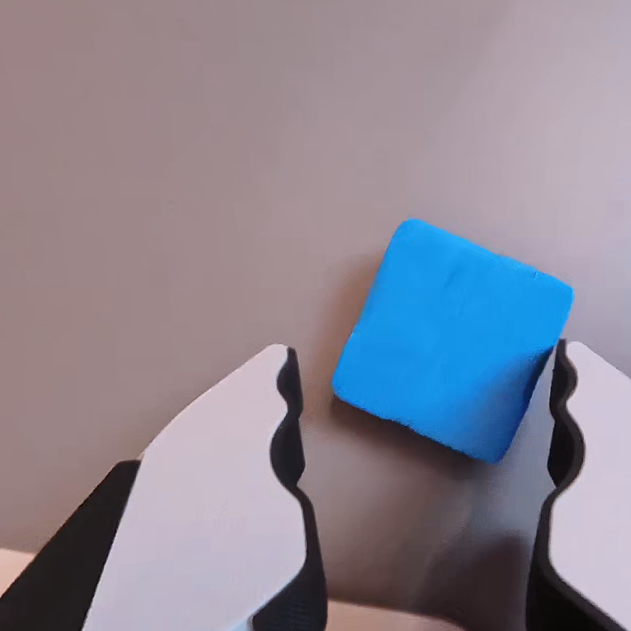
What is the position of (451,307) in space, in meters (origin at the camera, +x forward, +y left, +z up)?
(0.137, -0.036, 0.002)

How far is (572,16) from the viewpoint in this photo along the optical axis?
6.22 inches

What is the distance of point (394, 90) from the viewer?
0.554 ft

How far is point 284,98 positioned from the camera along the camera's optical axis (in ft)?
0.580

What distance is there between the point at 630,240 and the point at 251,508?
12.9 cm

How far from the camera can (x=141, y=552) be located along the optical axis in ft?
0.255

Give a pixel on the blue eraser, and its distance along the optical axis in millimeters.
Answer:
(452,341), 136 millimeters

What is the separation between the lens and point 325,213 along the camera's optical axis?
0.170m

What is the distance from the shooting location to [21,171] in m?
0.195

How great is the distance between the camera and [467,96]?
0.163 metres

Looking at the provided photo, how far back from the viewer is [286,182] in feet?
0.570

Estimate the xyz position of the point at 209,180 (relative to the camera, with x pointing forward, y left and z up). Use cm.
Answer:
(18.0, 2.8, 3.8)

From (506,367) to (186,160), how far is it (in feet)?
0.372
